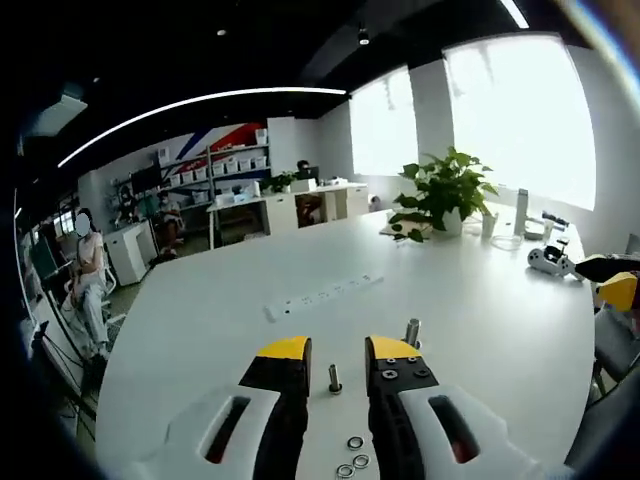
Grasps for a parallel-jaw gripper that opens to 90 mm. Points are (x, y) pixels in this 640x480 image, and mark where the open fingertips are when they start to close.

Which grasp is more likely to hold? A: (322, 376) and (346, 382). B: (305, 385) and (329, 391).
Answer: A

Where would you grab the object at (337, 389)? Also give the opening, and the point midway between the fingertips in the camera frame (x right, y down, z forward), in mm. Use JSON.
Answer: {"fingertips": [[324, 390], [343, 368]], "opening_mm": 42, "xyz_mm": [1, 173, 227]}

